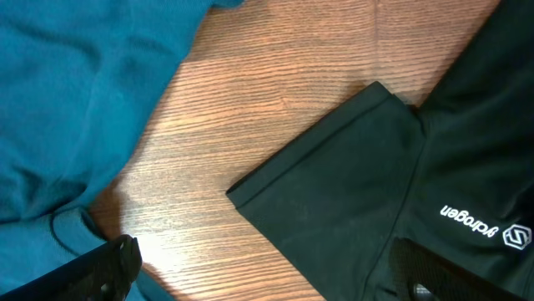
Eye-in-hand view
(1) Give the distance from the end effector fingertips to the blue garment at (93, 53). Measure in inches. No need to be exact. Number only.
Solution: 8
